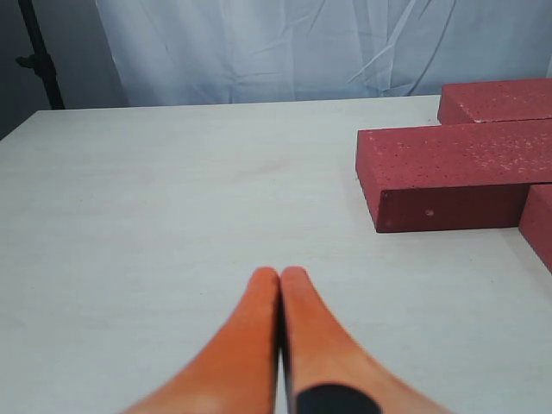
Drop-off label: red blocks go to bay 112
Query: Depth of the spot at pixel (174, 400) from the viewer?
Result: 6.1 centimetres
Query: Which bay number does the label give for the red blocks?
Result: The label says the red blocks go to bay 112.
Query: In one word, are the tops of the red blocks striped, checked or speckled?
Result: Speckled
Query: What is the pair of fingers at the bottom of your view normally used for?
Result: Gripping and picking things up
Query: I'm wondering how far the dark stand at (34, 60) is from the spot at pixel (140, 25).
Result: 18.2 centimetres
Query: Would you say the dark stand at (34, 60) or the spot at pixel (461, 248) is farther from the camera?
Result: the dark stand at (34, 60)
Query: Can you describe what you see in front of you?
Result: I see a pale tabletop with three dark red, brick-shaped blocks grouped at its right side. A light bluish sheet hangs behind the table, with part of a black stand at the upper left. My two orange gripper fingers are in the foreground, and most of the table is empty.
